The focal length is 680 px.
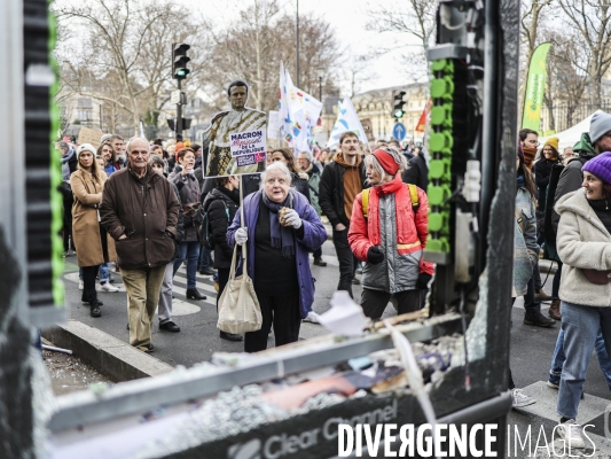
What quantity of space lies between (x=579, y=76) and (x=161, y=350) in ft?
138

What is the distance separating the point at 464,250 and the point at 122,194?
4428mm

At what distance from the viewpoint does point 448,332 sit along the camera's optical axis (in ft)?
6.62

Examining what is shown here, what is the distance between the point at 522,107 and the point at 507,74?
13284 mm

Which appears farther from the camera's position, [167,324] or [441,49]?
[167,324]

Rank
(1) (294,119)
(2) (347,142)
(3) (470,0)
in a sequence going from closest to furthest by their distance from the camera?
1. (3) (470,0)
2. (2) (347,142)
3. (1) (294,119)

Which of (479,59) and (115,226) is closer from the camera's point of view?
(479,59)

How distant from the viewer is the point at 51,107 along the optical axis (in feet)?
4.28

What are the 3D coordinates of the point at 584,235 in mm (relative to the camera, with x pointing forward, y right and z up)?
(4182, 1704, -39)

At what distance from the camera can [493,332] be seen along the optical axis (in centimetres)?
213

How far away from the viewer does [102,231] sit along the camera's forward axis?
7.59 meters

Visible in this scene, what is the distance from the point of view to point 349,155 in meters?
8.30

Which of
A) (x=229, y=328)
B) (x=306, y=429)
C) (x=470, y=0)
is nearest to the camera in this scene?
(x=306, y=429)

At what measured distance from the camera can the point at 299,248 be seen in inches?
190

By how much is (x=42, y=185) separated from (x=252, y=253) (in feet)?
11.8

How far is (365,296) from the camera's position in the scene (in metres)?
4.98

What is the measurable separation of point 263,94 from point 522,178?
40474 millimetres

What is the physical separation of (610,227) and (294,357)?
10.5ft

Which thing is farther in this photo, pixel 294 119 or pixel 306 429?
pixel 294 119

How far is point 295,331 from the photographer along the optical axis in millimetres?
4929

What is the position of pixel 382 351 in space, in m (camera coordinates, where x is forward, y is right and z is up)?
(1.85, 0.21, -0.33)

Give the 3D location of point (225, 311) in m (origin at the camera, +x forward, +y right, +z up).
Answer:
(4.86, -0.58, -0.59)

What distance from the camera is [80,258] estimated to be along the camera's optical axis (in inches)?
293
